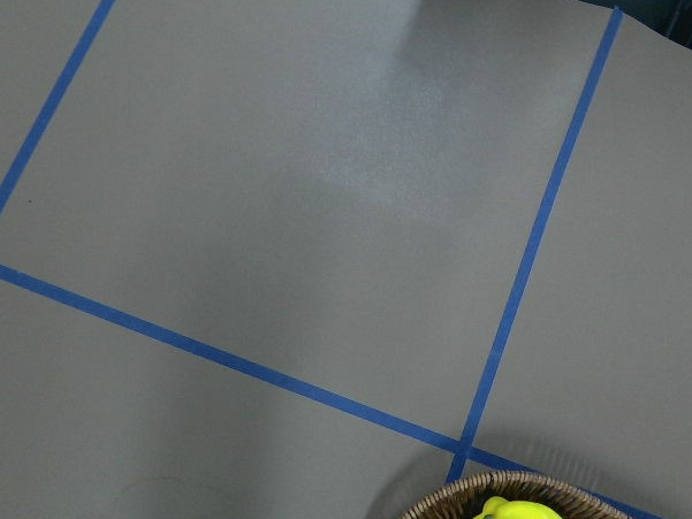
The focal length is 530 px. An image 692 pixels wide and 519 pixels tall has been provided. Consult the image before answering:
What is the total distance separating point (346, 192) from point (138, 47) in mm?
205

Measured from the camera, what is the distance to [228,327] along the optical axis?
40.7cm

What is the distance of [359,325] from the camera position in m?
0.415

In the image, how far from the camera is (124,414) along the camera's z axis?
0.392m

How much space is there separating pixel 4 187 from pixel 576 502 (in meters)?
0.483

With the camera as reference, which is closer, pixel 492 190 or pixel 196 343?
pixel 196 343

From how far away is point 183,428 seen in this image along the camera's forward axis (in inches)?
15.51

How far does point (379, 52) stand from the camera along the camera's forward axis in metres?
0.447

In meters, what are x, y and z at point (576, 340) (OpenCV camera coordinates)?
(0.186, 0.065, 0.427)

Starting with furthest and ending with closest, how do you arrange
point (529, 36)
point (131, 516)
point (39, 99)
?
1. point (529, 36)
2. point (39, 99)
3. point (131, 516)

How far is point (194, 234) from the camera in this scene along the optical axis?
0.414m

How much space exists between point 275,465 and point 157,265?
0.176 meters

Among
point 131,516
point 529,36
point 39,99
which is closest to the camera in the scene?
point 131,516

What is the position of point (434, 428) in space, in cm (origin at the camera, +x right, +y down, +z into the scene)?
(6.8, 13.1, 40.9)

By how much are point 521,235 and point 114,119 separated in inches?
13.38

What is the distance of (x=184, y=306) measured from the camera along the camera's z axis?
40.6 centimetres

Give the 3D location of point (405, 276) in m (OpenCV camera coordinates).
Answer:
(0.048, 0.014, 0.423)

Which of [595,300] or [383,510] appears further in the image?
[595,300]

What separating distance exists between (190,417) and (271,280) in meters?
0.118

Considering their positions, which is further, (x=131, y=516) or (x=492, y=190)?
(x=492, y=190)

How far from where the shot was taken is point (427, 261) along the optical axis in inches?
16.78

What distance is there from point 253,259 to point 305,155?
0.094 m

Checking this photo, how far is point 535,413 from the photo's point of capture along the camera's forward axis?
417 mm
